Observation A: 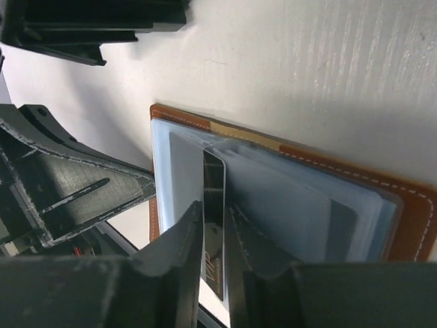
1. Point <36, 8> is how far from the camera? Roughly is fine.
9cm
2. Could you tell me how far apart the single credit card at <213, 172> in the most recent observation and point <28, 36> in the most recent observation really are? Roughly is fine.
9cm
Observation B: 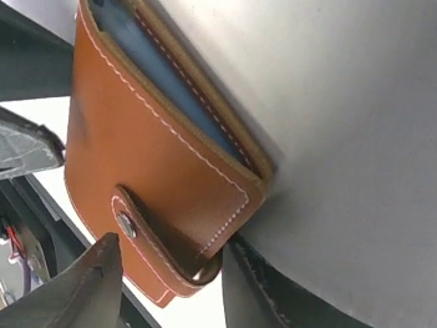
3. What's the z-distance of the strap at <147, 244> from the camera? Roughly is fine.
14cm
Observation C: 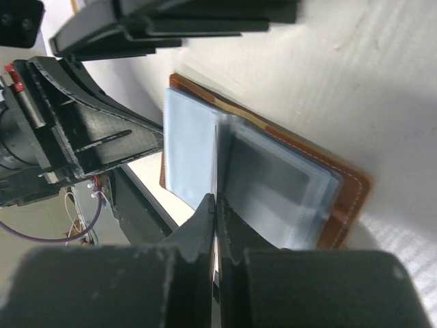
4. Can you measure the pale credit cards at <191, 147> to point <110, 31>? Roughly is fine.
11cm
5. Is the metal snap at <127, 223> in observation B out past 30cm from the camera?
Nope
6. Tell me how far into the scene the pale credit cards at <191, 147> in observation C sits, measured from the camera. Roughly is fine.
19cm
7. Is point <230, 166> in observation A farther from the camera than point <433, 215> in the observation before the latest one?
Yep
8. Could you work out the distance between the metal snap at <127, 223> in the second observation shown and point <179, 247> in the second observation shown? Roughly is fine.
2cm
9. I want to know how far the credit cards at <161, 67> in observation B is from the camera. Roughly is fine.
13cm
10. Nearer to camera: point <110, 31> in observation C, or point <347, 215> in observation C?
Point <110, 31> in observation C
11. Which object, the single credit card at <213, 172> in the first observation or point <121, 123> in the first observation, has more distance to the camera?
Point <121, 123> in the first observation
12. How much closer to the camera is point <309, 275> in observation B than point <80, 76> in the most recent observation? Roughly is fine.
9cm
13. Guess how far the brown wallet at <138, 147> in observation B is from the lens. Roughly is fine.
13cm
